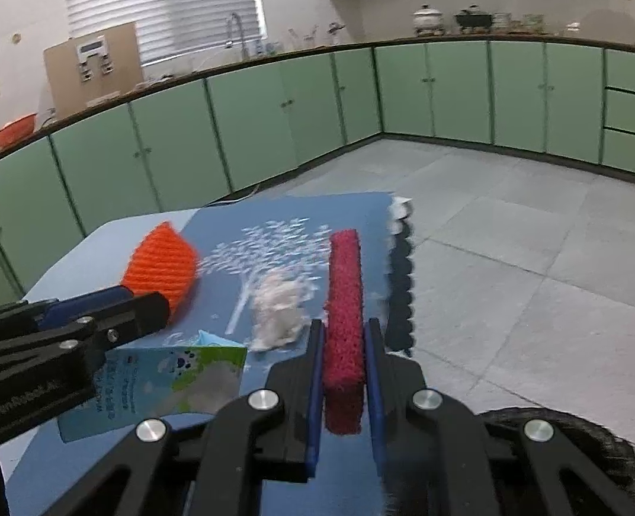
1. Estimate the distance from the camera to pixel (406, 131). Use m. Tell me briefly.
Estimated at 2.51 metres.
2. Which is the closer of the two, pixel (419, 216) or pixel (231, 232)? Answer in a sentence.
Pretty sure it's pixel (231, 232).
3. Let me know whether pixel (384, 273) is farther from the camera than 0.23 metres.
yes
